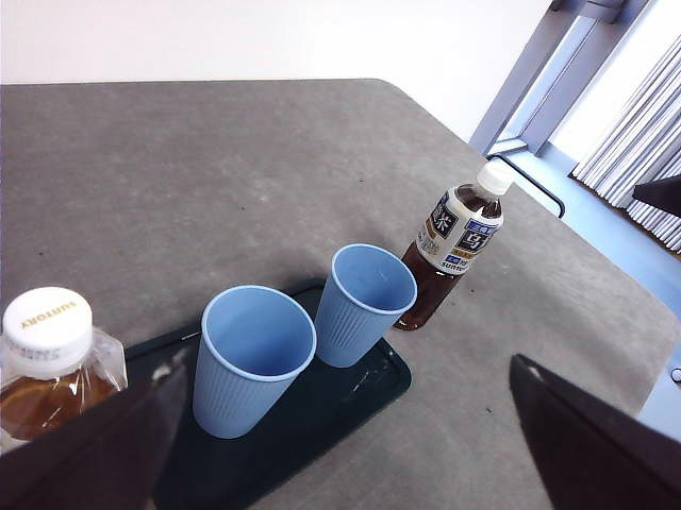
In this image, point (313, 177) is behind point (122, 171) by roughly 147 millimeters.
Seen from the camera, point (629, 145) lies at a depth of 3155 millimeters.
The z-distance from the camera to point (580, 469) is 90 millimeters.
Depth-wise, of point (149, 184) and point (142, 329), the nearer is point (142, 329).
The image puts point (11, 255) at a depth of 439 millimeters.
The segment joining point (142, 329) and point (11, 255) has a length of 137 millimeters.
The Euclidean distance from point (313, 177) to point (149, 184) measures 237 millimeters.
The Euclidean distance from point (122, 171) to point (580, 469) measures 592 millimeters.
